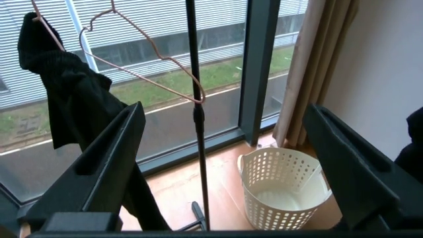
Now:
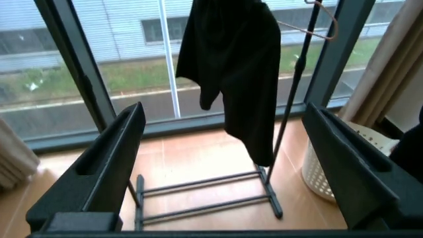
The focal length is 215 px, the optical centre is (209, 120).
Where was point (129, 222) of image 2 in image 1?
out of view
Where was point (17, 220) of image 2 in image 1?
out of view
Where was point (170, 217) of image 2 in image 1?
out of view
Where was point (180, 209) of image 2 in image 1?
out of view
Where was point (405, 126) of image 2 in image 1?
hidden
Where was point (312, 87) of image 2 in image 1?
[244, 110]
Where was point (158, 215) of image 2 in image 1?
out of view
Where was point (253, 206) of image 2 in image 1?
out of view
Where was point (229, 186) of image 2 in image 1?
out of view
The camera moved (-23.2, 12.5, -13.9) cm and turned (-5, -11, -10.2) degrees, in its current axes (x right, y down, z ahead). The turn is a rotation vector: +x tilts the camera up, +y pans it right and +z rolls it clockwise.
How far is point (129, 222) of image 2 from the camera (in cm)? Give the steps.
In image 1: out of view, so can't triangulate
Depth by eye ≈ 114.3 cm
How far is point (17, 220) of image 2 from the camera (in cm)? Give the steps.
In image 1: out of view, so can't triangulate
Depth by eye ≈ 115.7 cm
